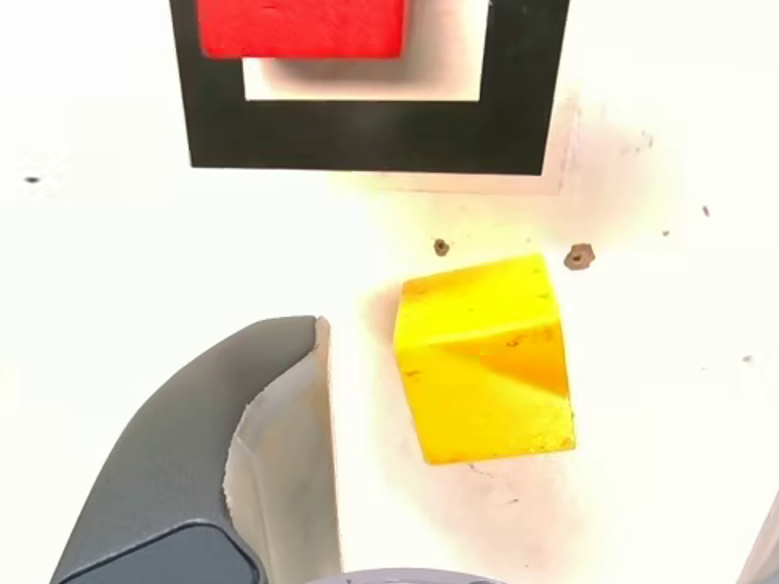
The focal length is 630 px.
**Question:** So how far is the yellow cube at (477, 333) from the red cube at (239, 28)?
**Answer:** 85 mm

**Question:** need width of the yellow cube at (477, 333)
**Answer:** 39 mm

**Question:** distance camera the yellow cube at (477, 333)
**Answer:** 152 mm

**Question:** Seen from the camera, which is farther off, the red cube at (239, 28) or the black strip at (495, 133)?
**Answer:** The black strip

